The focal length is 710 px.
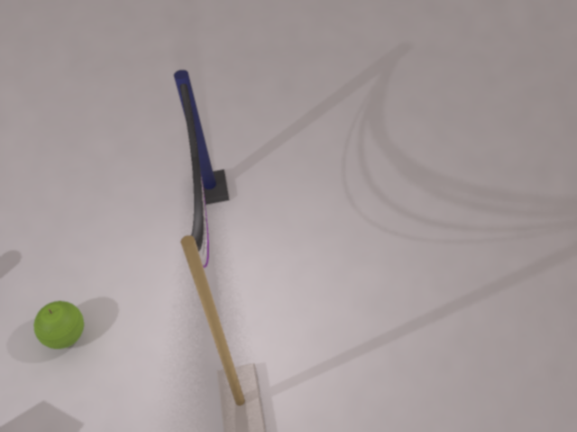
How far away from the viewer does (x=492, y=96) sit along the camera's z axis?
4.520ft

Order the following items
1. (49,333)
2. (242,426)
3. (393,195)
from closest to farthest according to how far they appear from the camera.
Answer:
(242,426)
(49,333)
(393,195)

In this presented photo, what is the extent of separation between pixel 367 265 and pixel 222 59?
2.038 feet

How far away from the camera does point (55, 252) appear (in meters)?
1.228

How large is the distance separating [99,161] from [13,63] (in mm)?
411

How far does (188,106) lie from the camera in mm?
1078

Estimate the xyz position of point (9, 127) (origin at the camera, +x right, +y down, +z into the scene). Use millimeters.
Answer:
(-568, -181, 1447)

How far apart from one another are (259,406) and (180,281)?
268 millimetres

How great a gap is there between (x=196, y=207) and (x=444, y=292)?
1.409ft

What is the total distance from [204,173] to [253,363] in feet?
1.186

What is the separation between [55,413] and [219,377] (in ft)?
0.804

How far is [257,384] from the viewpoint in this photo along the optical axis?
1021mm

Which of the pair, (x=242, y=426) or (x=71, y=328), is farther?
(x=71, y=328)

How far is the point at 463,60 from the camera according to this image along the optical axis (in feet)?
4.767

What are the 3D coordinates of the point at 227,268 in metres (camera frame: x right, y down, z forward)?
(-0.100, 0.087, 1.173)

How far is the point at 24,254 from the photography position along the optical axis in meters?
1.231

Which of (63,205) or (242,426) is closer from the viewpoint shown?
(242,426)

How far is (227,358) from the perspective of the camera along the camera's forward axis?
0.897 m

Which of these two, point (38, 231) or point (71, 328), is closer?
point (71, 328)

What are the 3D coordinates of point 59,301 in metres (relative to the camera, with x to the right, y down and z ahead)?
(-0.350, 0.132, 1.086)

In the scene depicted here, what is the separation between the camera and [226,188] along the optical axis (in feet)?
4.161

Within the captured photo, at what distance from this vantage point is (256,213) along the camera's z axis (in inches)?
48.94

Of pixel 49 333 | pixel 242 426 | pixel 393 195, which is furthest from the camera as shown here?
pixel 393 195
